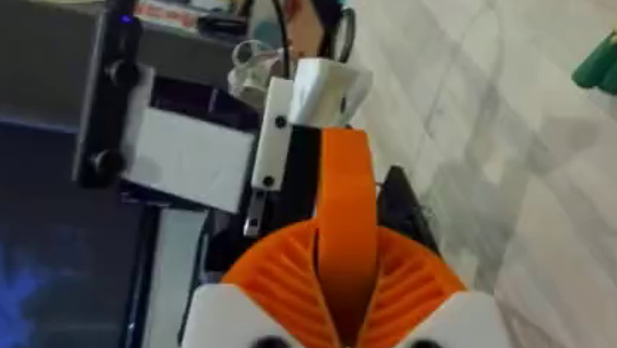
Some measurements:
Point column 64, row 42 appears at a camera distance of 2.84 m.
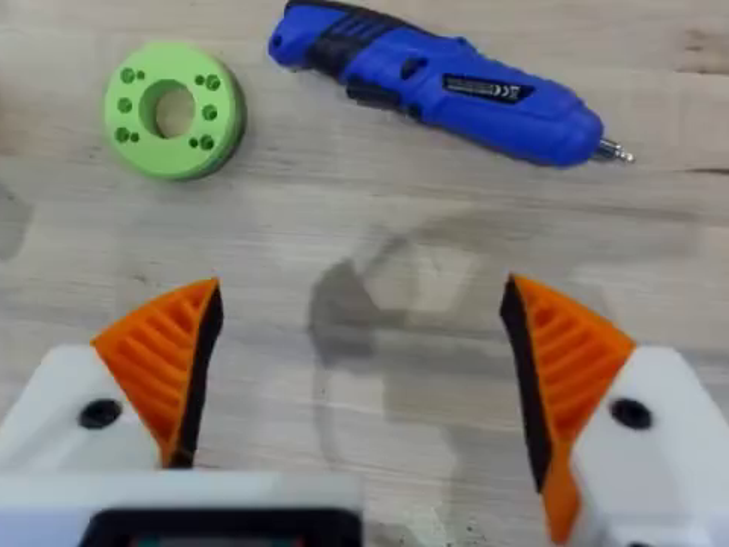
Point column 78, row 269 appears at a camera distance of 0.38 m.
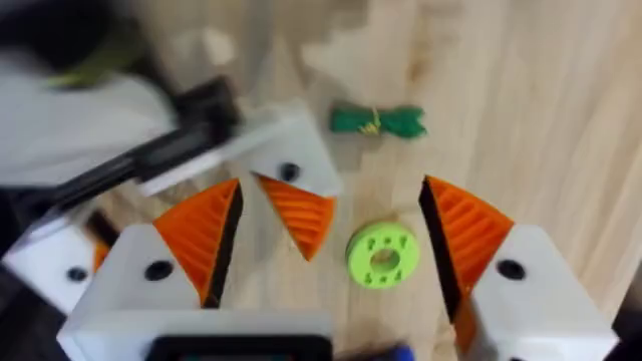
Point column 356, row 107 appears at a camera distance of 0.38 m.
